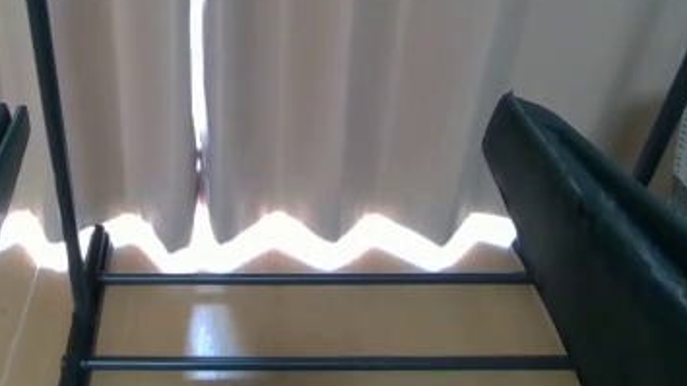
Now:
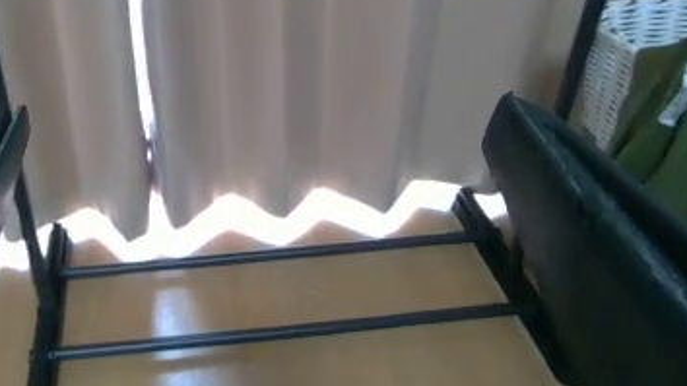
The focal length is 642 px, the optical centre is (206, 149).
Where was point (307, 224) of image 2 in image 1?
[358, 250]
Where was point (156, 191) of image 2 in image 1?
[202, 202]
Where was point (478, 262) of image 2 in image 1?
[539, 308]
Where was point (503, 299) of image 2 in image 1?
[562, 351]
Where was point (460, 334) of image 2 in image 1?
[515, 385]
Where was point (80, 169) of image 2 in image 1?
[126, 173]
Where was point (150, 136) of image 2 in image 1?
[201, 146]
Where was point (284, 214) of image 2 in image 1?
[334, 238]
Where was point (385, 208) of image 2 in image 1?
[442, 240]
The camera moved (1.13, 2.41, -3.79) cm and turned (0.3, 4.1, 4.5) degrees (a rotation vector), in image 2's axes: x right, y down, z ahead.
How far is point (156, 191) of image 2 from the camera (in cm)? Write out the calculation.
Match in image 1: (202, 202)
Lens distortion: small
With the camera's turn undone = (202, 202) rotated by (-0.3, -4.1, -4.5) degrees = (160, 207)
Disparity in y = 207 - 191 = 16 px
Pixels from centre = 207 - 149 = 58 px
Depth = (focal length * move down - pixels from centre * move ahead) / disparity = (642 * 2.41 - 58 * (-3.79)) / 16 = (1547.22 - (-219.82)) / 16 = 1767.04 / 16 = 110.4 cm
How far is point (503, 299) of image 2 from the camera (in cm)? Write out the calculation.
Match in image 1: (562, 351)
Lens distortion: small
With the camera's turn undone = (562, 351) rotated by (-0.3, -4.1, -4.5) degrees = (519, 321)
Disparity in y = 321 - 299 = 22 px
Pixels from centre = 321 - 149 = 172 px
Depth = (focal length * move down - pixels from centre * move ahead) / disparity = (642 * 2.41 - 172 * (-3.79)) / 22 = (1547.22 - (-651.88)) / 22 = 2199.1 / 22 = 100.0 cm
